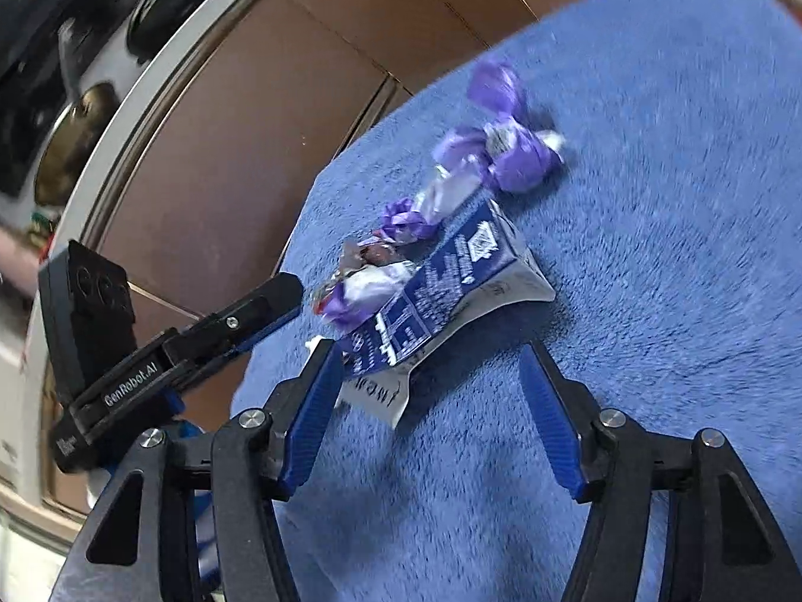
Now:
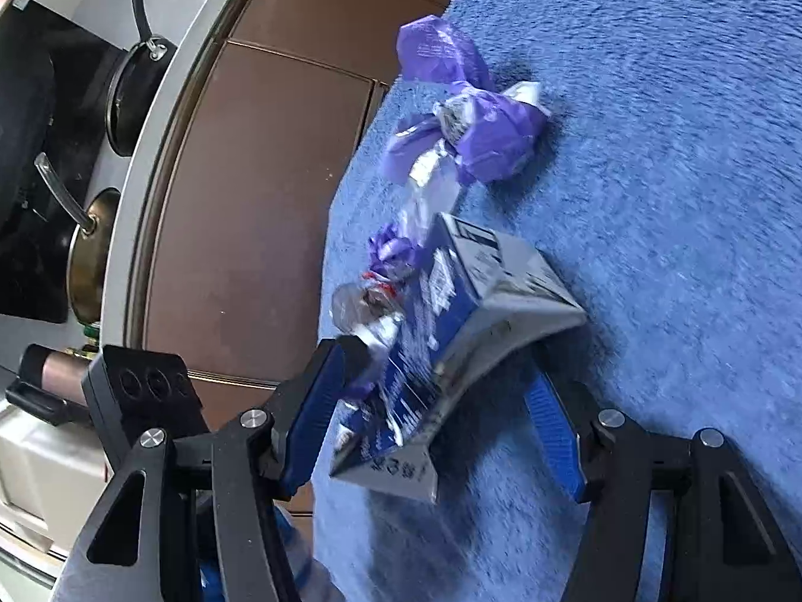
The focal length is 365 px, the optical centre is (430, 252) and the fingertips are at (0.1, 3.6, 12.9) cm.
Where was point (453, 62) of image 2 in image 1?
[505, 98]
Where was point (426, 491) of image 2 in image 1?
[390, 418]
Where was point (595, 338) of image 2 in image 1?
[558, 312]
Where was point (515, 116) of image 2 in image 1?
[541, 154]
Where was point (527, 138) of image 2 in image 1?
[543, 170]
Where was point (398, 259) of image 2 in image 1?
[406, 228]
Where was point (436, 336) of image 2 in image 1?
[463, 276]
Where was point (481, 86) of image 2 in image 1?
[521, 123]
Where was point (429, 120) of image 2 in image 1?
[477, 134]
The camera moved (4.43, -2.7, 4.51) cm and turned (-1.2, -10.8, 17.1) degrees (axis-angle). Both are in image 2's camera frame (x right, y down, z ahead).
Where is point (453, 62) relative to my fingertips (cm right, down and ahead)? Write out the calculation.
Same point in image 1: (505, 98)
Lens distortion: large, but it mostly cancels out here
With the camera's turn undone = (505, 98) rotated by (1.2, 10.8, -17.1) degrees = (526, 55)
Parallax in x = 526 - 453 = 73 px
Pixels from centre = 526 - 430 = 96 px
Depth = (focal length × move right - pixels from centre × move ahead) / parallax = (365 × 4.43 - 96 × 4.51) / 73 = (1616.95 - 432.96) / 73 = 1183.99 / 73 = 16.2 cm
Right of the camera ≈ 1.1 cm
Down from the camera ≈ -9.3 cm
From the fingertips = (right, down, depth) - fingertips = (1.1, -9.3, 16.2) - (0.1, 3.6, 12.9) = (1.0, -12.9, 3.3) cm
If I closed now, would that point be between the fingertips? no
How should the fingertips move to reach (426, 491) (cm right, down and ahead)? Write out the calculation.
Same point in image 1: (390, 418)
Lens distortion: too large to triangulate
Depth ≈ 14.6 cm
Right of the camera ≈ -0.2 cm
Down from the camera ≈ 11.3 cm
From the fingertips = (right, down, depth) - fingertips = (-0.2, 11.3, 14.6) - (0.1, 3.6, 12.9) = (-0.3, 7.7, 1.7) cm
If I closed now, would that point be between the fingertips? no
